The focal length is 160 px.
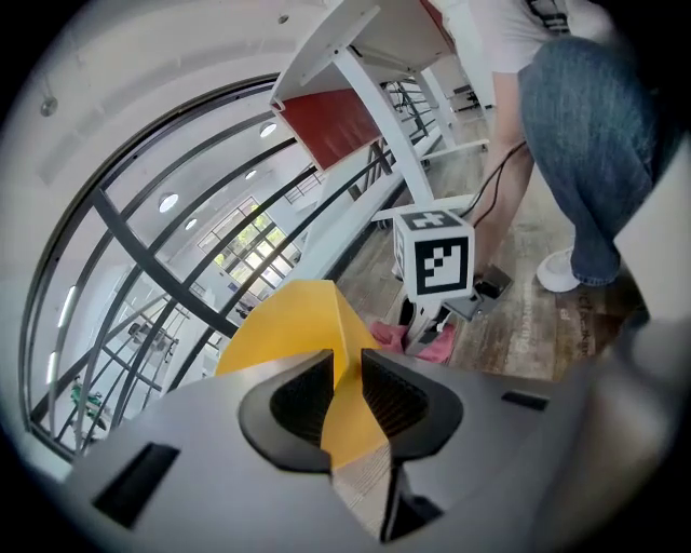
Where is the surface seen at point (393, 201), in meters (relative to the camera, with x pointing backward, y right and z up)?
(-0.926, 0.288, 0.434)

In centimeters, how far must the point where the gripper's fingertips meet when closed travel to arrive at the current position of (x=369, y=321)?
36.9

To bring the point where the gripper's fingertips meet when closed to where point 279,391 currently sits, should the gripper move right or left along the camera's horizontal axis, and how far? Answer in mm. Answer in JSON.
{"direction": "left", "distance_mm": 34}

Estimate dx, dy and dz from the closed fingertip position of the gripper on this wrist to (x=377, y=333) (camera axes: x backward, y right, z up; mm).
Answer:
(-120, 38, -36)

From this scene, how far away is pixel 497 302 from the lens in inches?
6.52

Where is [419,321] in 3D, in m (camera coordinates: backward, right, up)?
(-0.186, 0.090, -0.060)

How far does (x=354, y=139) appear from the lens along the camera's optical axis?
70.0 centimetres

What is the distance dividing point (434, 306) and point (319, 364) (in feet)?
0.441

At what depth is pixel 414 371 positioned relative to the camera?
0.220 feet

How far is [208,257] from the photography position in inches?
19.14

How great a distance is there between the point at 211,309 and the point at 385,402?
67.1 cm

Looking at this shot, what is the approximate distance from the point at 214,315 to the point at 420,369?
0.691 meters

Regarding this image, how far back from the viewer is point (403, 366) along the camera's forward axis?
0.238 feet

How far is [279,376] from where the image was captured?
0.064 meters

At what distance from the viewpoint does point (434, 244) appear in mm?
129

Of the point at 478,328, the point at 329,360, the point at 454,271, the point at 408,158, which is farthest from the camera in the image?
the point at 408,158

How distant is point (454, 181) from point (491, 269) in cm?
83.7

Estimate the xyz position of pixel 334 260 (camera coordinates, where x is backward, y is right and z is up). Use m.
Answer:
(-0.690, -0.050, 0.051)

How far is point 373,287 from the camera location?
0.552 metres

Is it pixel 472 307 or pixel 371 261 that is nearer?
pixel 472 307

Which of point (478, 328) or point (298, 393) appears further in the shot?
point (478, 328)

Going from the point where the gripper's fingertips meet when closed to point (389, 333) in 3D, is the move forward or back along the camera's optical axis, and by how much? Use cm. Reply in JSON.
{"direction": "forward", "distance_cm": 11.8}

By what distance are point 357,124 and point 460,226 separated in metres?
0.953

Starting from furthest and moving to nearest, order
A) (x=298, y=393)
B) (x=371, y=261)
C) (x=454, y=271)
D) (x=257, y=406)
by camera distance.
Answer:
(x=371, y=261), (x=454, y=271), (x=298, y=393), (x=257, y=406)

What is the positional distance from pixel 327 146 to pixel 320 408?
84.1 cm

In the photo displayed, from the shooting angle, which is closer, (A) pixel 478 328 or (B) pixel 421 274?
(B) pixel 421 274

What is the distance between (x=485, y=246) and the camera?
16.5 centimetres
